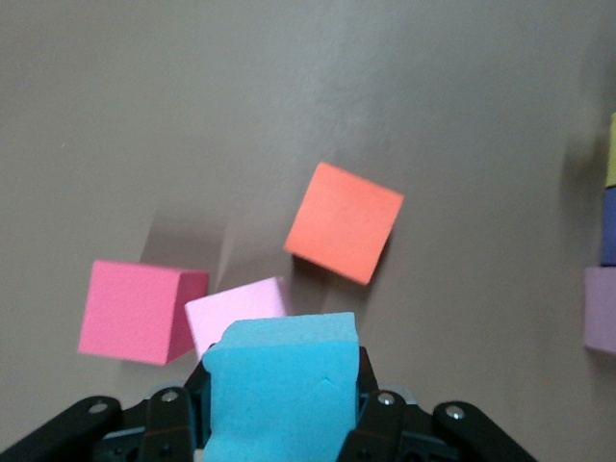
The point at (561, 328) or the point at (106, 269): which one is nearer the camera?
the point at (106, 269)
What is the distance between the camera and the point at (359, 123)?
0.306 metres
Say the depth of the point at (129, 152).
0.312 metres
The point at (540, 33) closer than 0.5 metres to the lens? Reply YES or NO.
YES
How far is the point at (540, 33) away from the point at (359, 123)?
0.168 metres
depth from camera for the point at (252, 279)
0.299 metres
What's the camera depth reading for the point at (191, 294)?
0.265 metres
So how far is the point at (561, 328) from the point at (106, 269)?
0.334 metres
